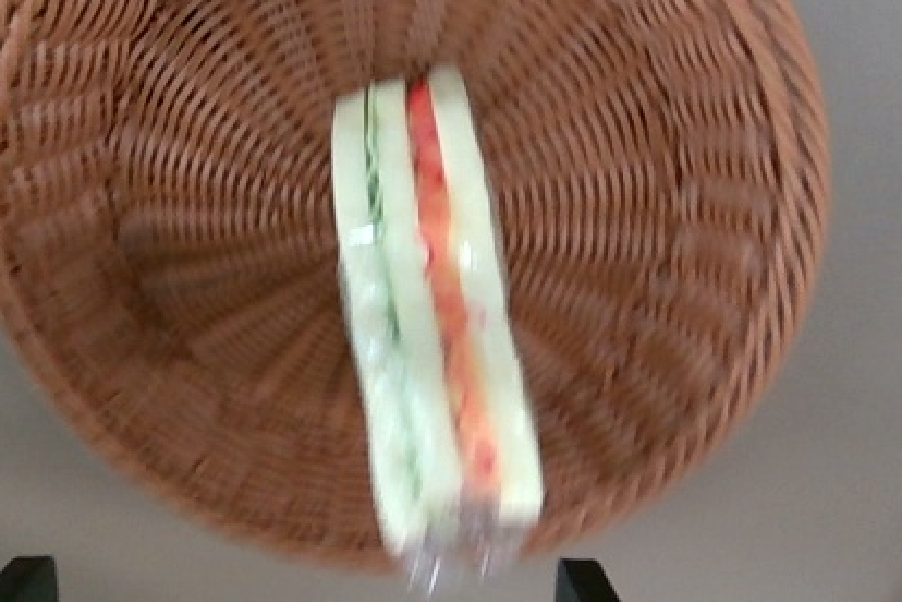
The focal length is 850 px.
Holding the camera still, in which sideways direction must the basket at column 112, row 51 be moved to be centred in the image?
right
The sandwich is the destination. Which way should the basket at column 112, row 51 be pushed: left or right?
right
Should the gripper go up or down in the frame to approach the basket at column 112, row 51?
up
Would the fingertips move past the sandwich with the gripper advancing 60 mm?
no
Would the fingertips overshoot the level of the basket at column 112, row 51 were the gripper moved 70 mm forward along its axis?
no
